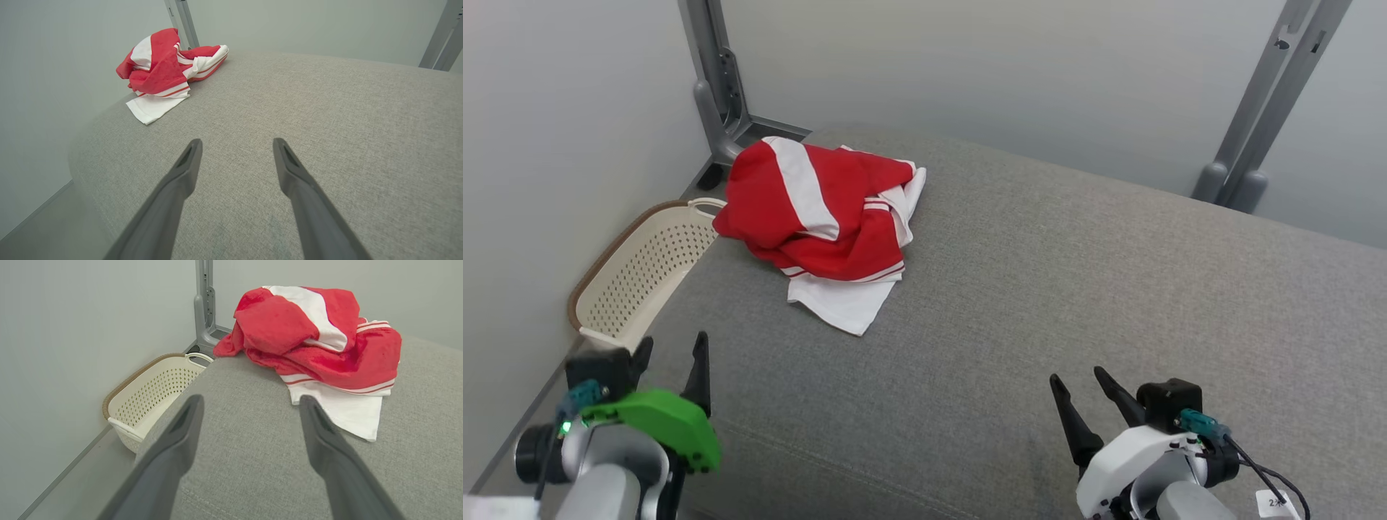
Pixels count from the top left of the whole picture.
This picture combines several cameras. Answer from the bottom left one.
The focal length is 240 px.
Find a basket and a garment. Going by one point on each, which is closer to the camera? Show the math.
Basket: at (151, 388), depth ≈ 69.7 cm
Garment: at (317, 344), depth ≈ 30.1 cm
Compare the depths: 30.1 < 69.7
Closer to the camera: garment
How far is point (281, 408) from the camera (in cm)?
30.1
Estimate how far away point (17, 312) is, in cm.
34.3
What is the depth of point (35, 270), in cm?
35.0
